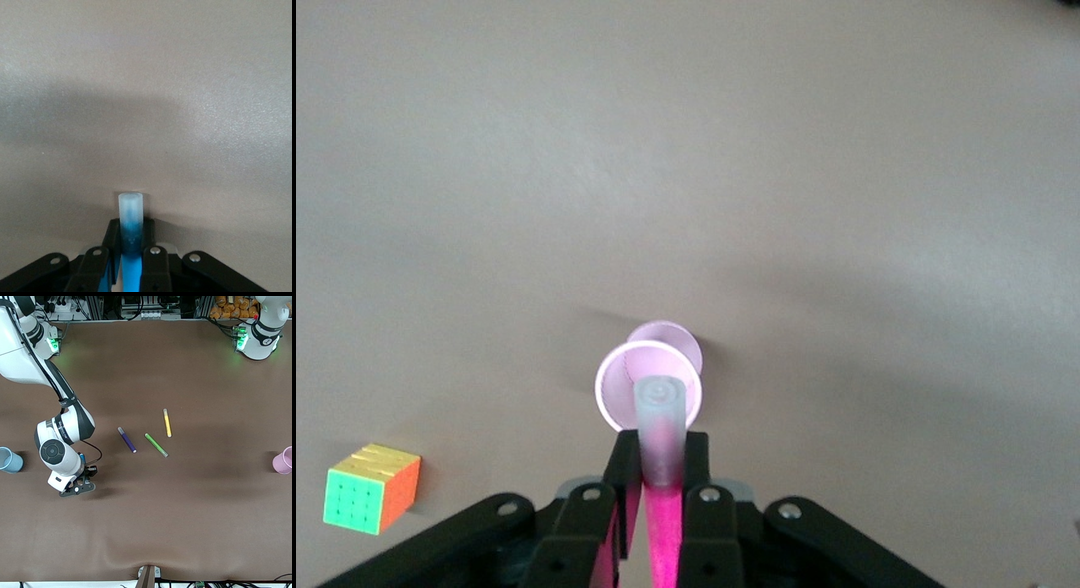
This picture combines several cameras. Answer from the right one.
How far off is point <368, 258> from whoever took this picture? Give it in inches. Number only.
19.6

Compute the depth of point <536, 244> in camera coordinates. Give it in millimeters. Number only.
487

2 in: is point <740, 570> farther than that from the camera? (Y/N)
Y

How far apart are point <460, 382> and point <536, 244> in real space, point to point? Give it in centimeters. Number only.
17.4

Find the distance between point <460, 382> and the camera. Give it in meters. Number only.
0.513

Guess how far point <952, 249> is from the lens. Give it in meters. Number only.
0.464

